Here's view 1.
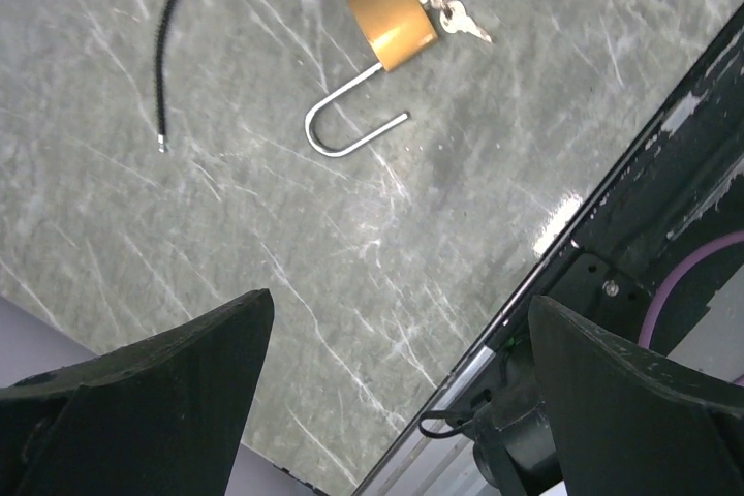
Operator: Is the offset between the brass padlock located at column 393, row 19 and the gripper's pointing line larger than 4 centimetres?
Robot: No
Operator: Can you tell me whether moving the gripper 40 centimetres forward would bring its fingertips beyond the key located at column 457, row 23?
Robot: Yes
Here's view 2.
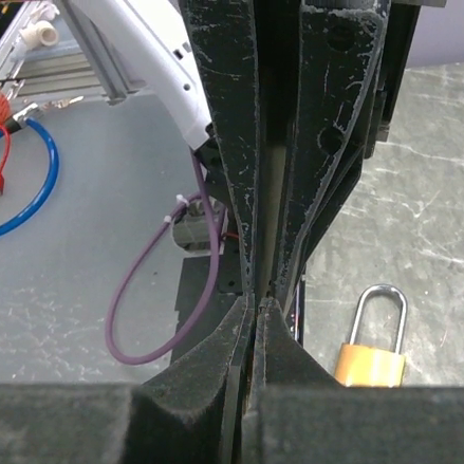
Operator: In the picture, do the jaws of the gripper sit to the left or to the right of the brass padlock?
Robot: left
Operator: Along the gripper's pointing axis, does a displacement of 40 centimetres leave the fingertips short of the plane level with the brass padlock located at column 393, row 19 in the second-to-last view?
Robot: No
